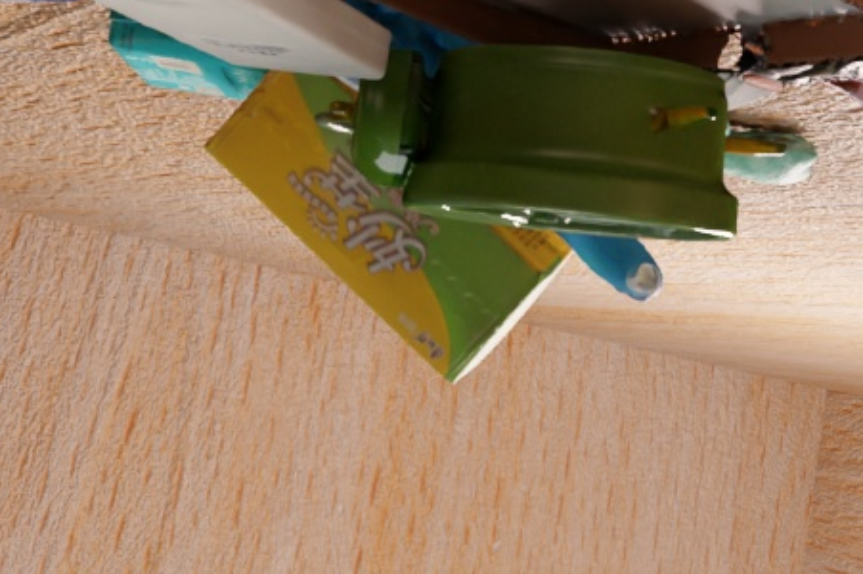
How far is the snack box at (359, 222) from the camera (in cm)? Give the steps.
Edges: (256, 89), (517, 323)
Actual size ~ 17.4 cm
Size in pixels = sqrt((517 - 256)**2 + (323 - 89)**2) = 351 px
Focal length ~ 1760 px
Distance from the camera = focal length * actual size / size in pixels = 1760 * 17.4 / 351 = 87.2 cm
